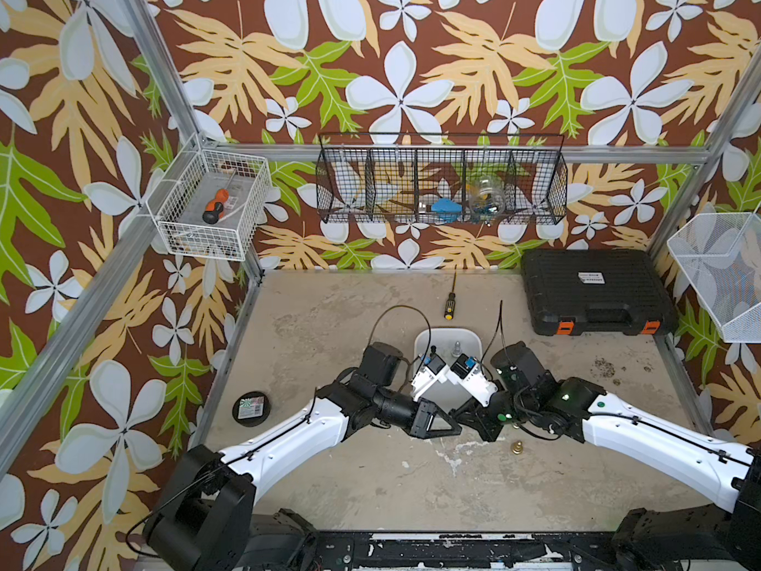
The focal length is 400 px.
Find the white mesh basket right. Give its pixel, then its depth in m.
(760, 283), 0.820 m
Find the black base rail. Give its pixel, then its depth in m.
(590, 556), 0.759 m
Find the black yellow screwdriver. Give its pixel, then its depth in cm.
(451, 304), 112.5 cm
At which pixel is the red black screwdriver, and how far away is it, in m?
(213, 210), 0.806 m
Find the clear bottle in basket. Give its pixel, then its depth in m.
(490, 186), 0.935 m
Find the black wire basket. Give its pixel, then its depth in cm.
(381, 178), 99.7 cm
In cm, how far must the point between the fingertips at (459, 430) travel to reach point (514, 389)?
16.3
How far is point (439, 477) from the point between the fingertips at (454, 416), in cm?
17.0
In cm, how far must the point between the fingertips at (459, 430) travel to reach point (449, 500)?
19.0
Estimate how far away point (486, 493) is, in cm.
83.7
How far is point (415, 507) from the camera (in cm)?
82.4
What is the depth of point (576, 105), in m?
0.884
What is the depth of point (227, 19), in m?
0.761
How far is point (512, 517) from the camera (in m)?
0.810
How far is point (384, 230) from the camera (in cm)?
115.7
